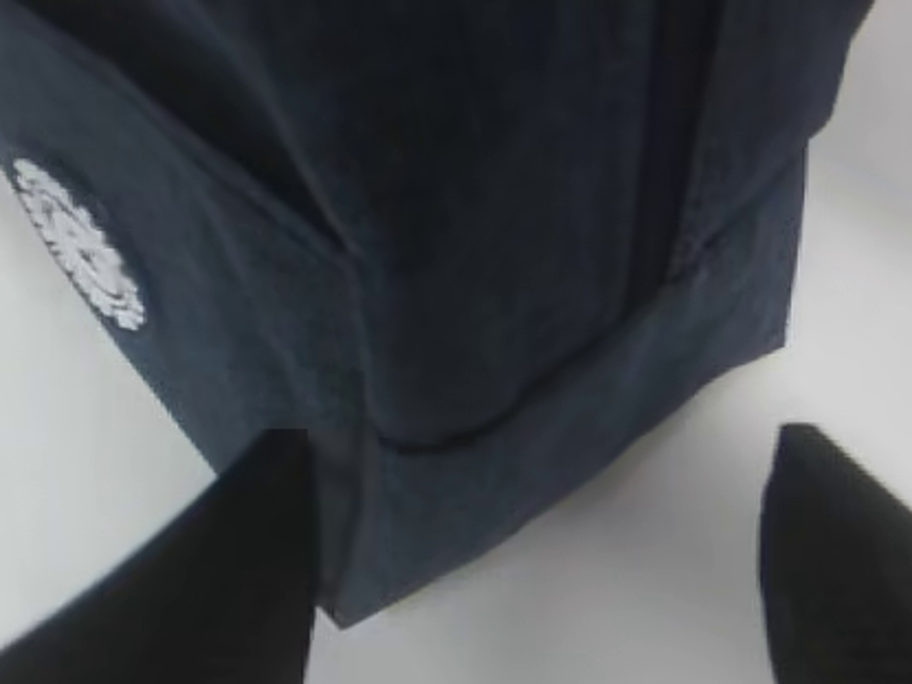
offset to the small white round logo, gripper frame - left by 6.0 cm; up by 1.2 cm; forward by 3.4 cm
